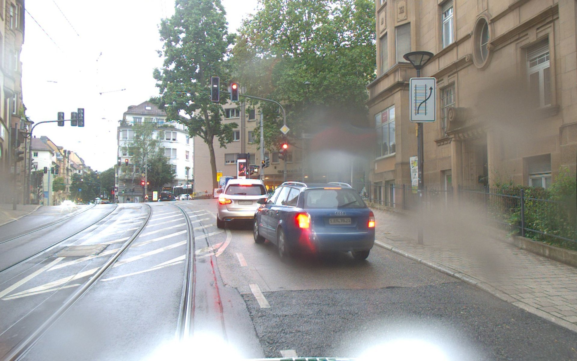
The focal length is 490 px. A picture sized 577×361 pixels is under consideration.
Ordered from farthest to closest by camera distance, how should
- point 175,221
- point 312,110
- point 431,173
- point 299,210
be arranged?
1. point 312,110
2. point 431,173
3. point 175,221
4. point 299,210

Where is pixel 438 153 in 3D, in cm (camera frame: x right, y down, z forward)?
(595, -95, 1985)

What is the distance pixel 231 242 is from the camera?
11.9m

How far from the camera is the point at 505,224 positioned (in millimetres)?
12159

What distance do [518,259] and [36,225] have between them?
1577 centimetres

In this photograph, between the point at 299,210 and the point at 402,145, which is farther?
the point at 402,145

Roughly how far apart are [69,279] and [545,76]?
522 inches

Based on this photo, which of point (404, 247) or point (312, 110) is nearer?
point (404, 247)

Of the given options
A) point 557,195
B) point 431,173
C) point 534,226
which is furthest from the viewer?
point 431,173

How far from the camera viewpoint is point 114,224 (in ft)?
55.4

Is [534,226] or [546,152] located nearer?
[534,226]

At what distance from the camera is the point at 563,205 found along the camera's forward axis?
31.2ft

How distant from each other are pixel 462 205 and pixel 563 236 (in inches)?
300

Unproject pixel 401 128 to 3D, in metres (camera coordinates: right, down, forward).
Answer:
(4.71, -2.04, 21.19)

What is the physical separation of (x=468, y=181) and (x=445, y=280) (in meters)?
10.5

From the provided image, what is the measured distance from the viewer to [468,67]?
17.6 m

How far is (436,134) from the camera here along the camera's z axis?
20.0m

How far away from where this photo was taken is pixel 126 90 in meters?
23.0

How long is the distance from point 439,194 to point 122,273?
1442 centimetres

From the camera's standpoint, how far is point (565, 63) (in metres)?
11.6

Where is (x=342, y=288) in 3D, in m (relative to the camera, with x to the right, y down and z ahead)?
(0.74, 1.61, 7.34)

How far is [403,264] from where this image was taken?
885 cm

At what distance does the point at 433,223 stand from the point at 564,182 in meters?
6.94
